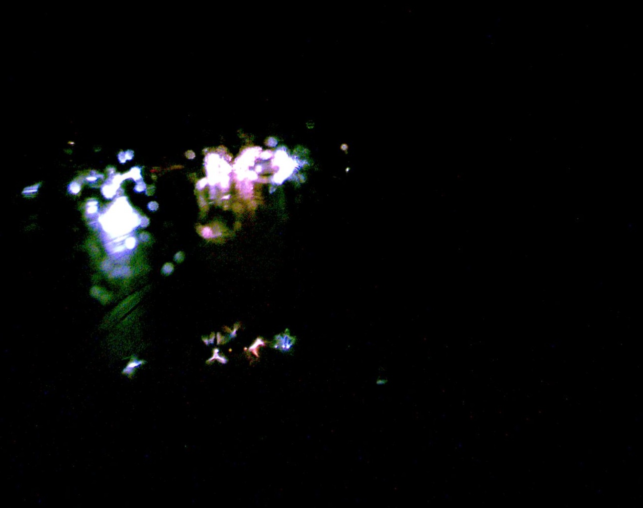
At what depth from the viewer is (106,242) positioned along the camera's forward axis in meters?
9.07

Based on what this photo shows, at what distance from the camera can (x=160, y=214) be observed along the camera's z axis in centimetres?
1385

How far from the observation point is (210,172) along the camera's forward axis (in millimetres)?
41917

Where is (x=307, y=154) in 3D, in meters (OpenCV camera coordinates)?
(-1.29, -8.13, 39.87)

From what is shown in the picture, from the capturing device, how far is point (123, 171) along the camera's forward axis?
2030cm

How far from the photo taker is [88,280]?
20.5 feet

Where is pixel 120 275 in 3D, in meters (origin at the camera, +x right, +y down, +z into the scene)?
(-2.72, 0.29, 6.59)

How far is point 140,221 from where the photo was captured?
472 inches

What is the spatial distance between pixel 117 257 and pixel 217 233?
2735 mm

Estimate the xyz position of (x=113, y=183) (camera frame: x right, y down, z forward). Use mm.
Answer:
(-8905, -2861, 20075)

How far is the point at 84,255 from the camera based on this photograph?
8.05 meters

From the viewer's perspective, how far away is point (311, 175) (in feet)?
132

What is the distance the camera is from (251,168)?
58.2 metres

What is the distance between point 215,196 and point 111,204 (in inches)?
155
